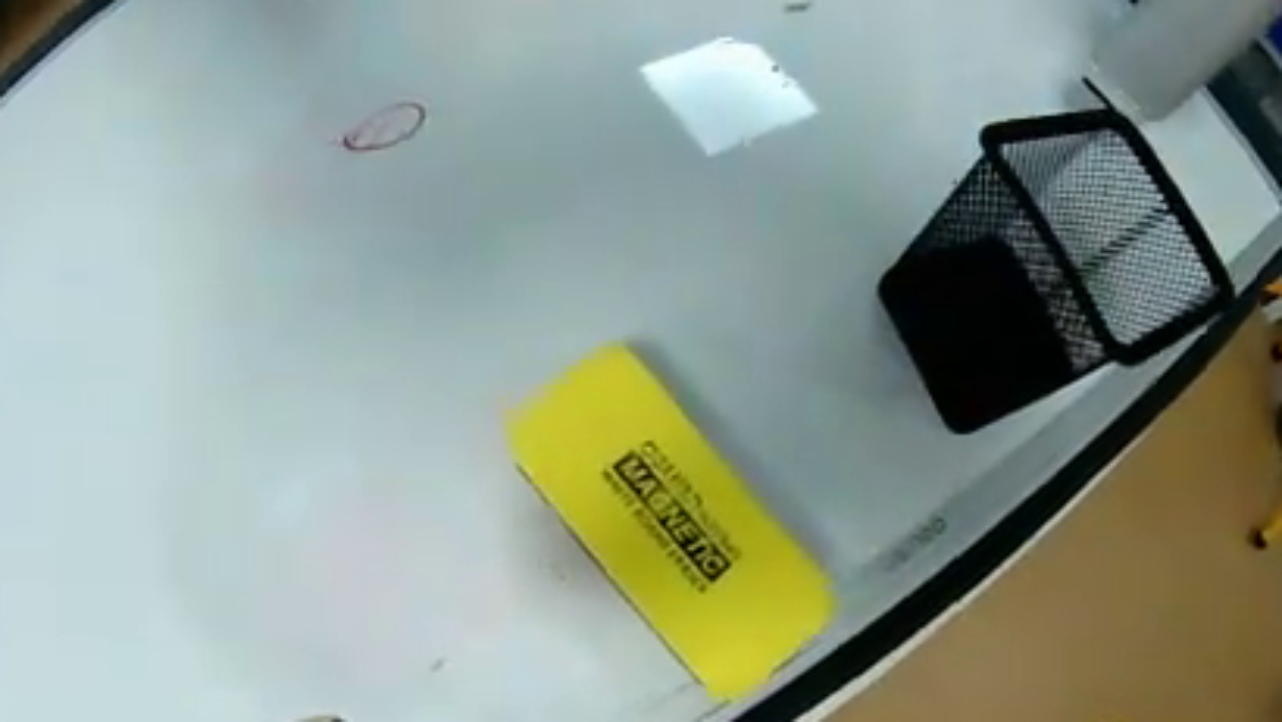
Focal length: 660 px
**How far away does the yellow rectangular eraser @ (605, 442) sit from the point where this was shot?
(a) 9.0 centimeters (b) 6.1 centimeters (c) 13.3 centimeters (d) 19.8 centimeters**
(d)

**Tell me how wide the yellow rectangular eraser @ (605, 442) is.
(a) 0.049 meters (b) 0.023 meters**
(a)

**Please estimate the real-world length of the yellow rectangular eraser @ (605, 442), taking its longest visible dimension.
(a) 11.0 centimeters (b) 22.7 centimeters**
(a)

